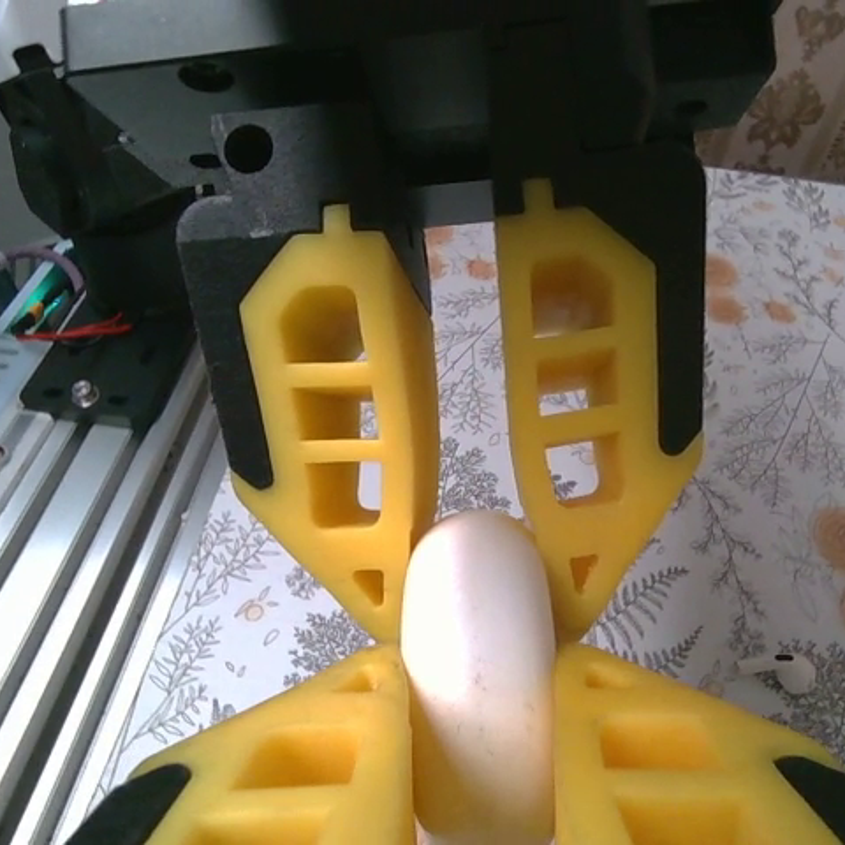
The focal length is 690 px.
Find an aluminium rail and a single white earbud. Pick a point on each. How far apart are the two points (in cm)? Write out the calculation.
Aluminium rail: pixel (62, 511), depth ≈ 32.9 cm
Single white earbud: pixel (778, 669), depth ≈ 29.5 cm
Offset across the image ≈ 33.7 cm
Depth offset = 32.9 - 29.5 = 3.4 cm
Total distance = √(offset across the image² + depth offset²) = √(33.7² + 3.4²) = 33.9 cm
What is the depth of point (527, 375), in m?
0.090
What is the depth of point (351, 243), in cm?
8.4
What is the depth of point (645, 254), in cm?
8.5
